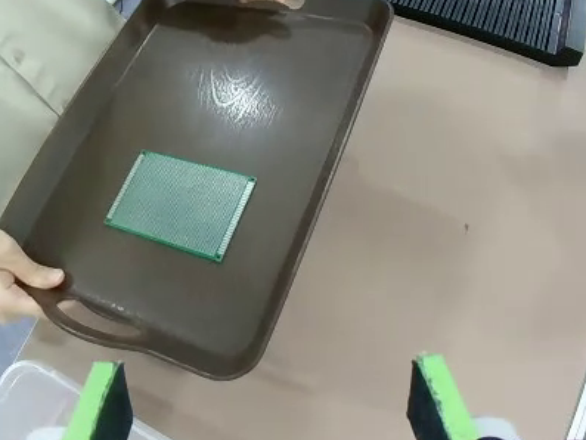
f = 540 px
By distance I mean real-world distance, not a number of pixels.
[request] Determine the distance from point <400, 71> to point <36, 421>. Tell me briefly.
[reply] About 0.619 meters.
[request] Checking: how far is point <21, 30> from point <117, 378>? Tell me briefly.
[reply] ~0.516 meters
[request] Next, the distance between point <180, 301> and point <84, 232>. Answer in a sentence.
[reply] The distance is about 0.134 meters.
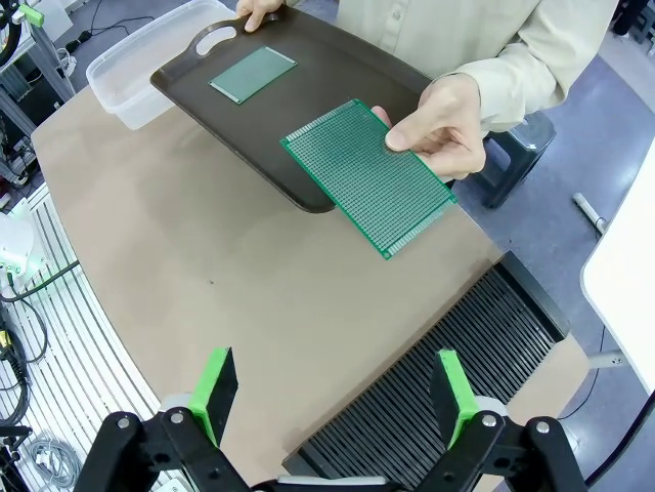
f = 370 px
[request] Determine the distance from point <77, 349> to point <199, 347>. Tell me briefly.
[reply] About 0.364 meters.
[request] Checking: how far is point <141, 412> from point <524, 331>? Tell me briefly.
[reply] ~0.728 meters
[request] Next, the distance between point <603, 223> and point <32, 302>. Answer in a sentence.
[reply] The distance is about 2.355 meters.
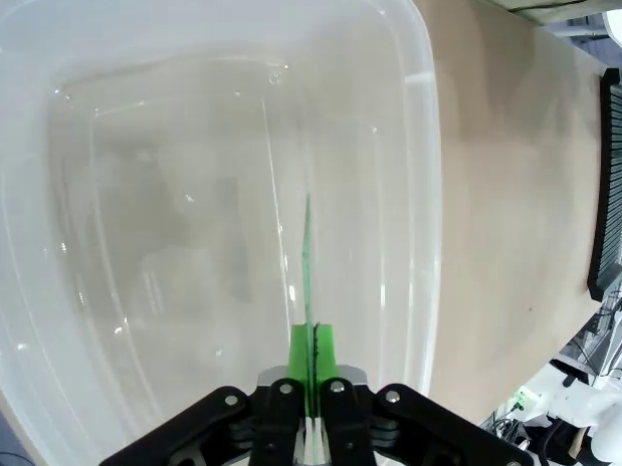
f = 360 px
[request] Determine the distance from point <473, 126> to point <433, 321>. Tell me briefly.
[reply] About 0.220 meters.
[request] Checking: how far is point <613, 222> from point <111, 433>? Tell me briefly.
[reply] ~0.894 meters
[request] Next, the distance between point <400, 267> and point <525, 291>. Answer in a sentence.
[reply] The distance is about 0.270 meters.
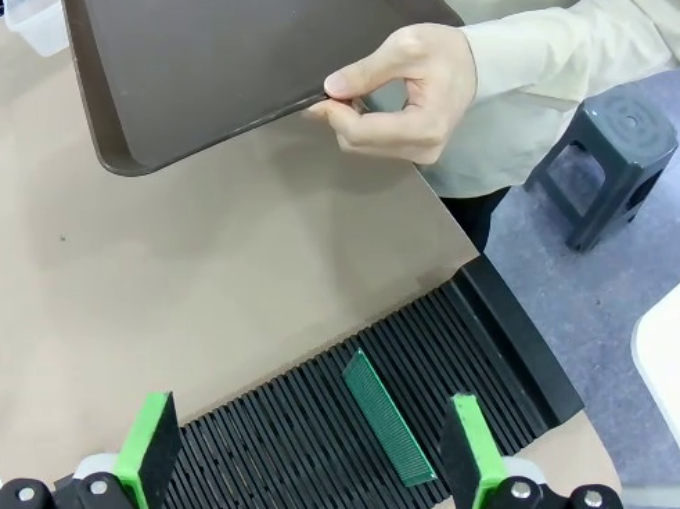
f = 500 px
[request] Determine the distance from point <270, 46> to point <403, 274>. Tell me briefly.
[reply] About 0.265 meters.
[request] Checking: how far is point <297, 151> from point <205, 80>? Tell me briefly.
[reply] ~0.222 meters
[request] Next, the distance between point <432, 313> and point <625, 98>. Answer in a sentence.
[reply] The distance is about 1.151 meters.
